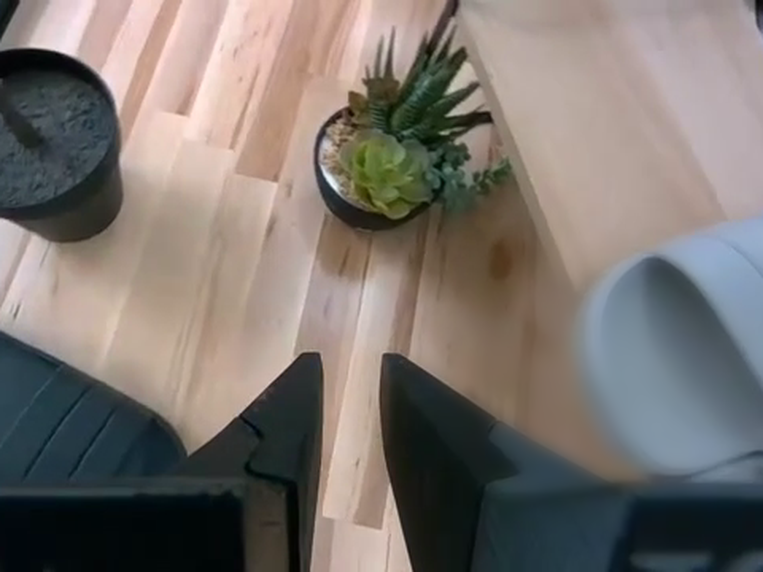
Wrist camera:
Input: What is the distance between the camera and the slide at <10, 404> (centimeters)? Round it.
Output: approx. 33 centimeters
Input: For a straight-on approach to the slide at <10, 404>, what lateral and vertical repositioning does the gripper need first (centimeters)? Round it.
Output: 20 centimeters to the left / 12 centimeters down
